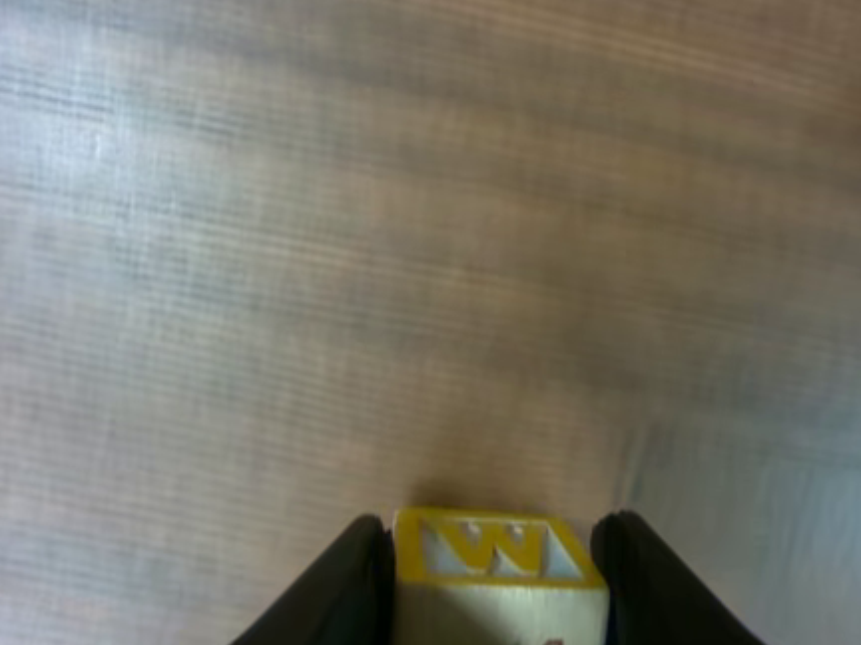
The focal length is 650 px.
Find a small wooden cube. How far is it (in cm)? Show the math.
Position in the image: (501, 614)
Edge pixels: (395, 591), (608, 597)
Span in pixels = √((608 − 395)² + (597 − 591)²) = 213 px
Real span ≈ 2.7 cm
Distance from the camera = focal length × real span / span in pixels = 650 × 2.7 / 213 = 8.2 cm
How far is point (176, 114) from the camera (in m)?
0.109
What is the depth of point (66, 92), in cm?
10.7
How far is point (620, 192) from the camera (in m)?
0.117
